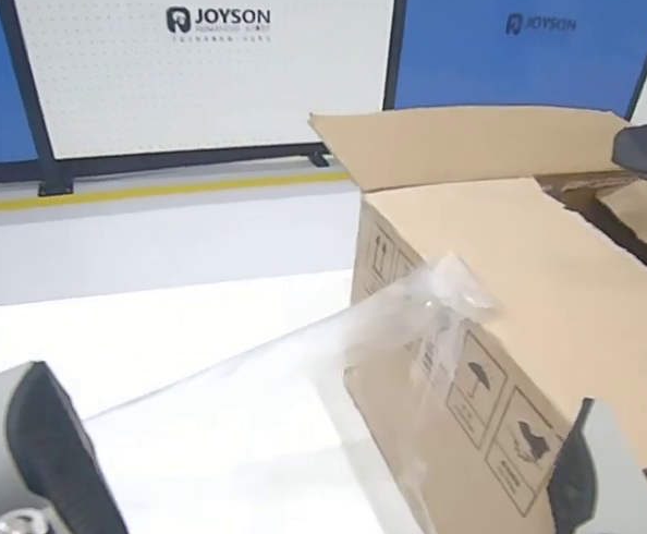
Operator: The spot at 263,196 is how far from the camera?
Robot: Around 2.31 m
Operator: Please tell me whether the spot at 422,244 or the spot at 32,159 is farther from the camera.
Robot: The spot at 32,159
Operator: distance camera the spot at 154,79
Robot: Around 2.22 m
